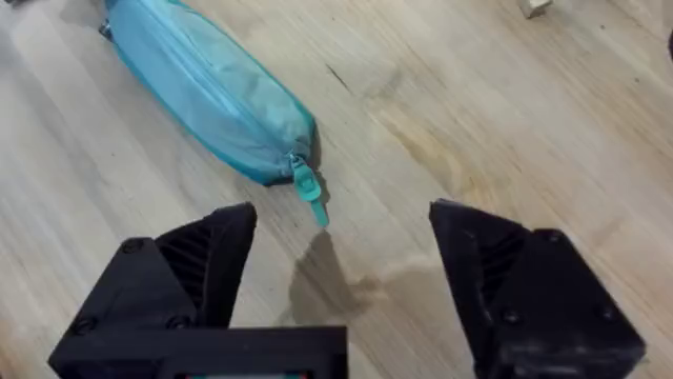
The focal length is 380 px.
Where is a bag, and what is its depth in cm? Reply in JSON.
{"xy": [218, 91], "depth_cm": 26.3}
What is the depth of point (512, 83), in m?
0.33
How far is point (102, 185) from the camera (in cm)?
36.3
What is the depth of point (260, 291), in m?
0.33
